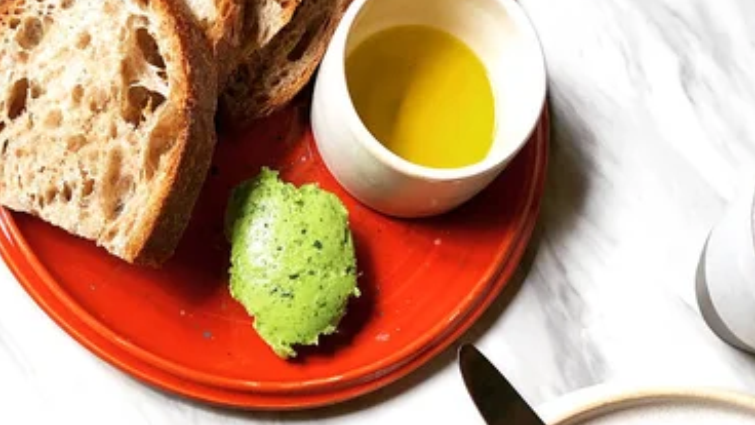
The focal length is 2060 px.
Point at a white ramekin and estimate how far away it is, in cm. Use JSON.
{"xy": [481, 35], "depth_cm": 69.7}
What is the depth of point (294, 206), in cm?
69.3
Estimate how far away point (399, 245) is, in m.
0.71
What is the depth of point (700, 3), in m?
0.75
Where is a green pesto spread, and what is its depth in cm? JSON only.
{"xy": [290, 259], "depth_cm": 68.8}
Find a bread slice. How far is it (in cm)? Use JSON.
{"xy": [83, 105], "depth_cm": 68.4}
